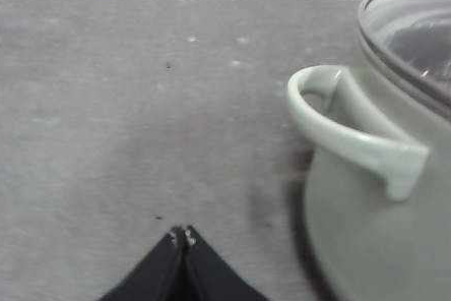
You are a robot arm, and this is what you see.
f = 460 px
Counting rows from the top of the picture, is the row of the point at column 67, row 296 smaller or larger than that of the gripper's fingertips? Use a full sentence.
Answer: The row number is larger for the point at column 67, row 296.
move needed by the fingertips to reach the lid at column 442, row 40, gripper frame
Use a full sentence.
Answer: In gripper coordinates, the offset from the fingertips to the lid at column 442, row 40 is 16.3 centimeters to the right, 3.3 centimeters up and 18.1 centimeters forward.
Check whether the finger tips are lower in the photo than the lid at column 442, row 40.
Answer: Yes.
